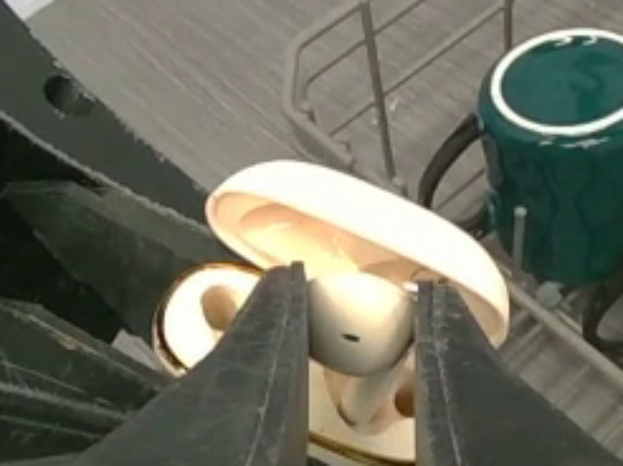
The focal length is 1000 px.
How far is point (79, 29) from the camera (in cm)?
64.7
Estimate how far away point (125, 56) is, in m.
0.628
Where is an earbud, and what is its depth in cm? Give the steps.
Location: (358, 310)
Opposite edges: (360, 272), (360, 376)
Size in pixels = 376 - 272 = 104 px
True size ≈ 1.5 cm
Distance from the camera = focal length × true size / size in pixels = 1000 × 1.5 / 104 = 14.4 cm
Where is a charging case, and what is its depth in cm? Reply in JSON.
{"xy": [279, 214], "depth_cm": 16.0}
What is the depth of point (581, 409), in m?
0.460
